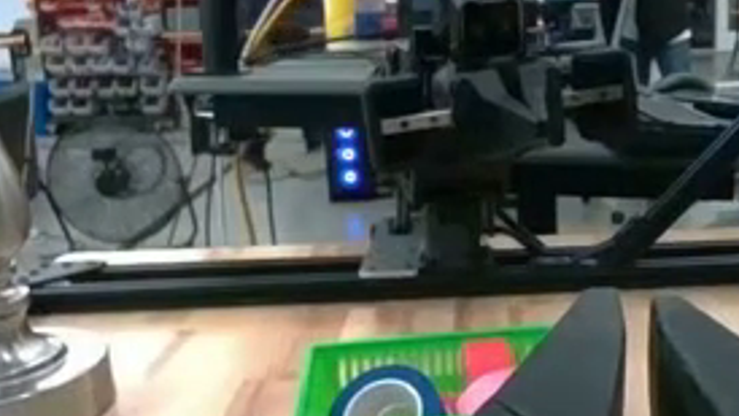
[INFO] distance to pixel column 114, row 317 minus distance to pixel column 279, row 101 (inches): -20.9
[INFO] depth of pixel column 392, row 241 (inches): 35.7
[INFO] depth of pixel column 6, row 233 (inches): 24.9
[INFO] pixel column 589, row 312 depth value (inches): 3.8
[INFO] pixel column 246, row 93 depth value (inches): 54.3
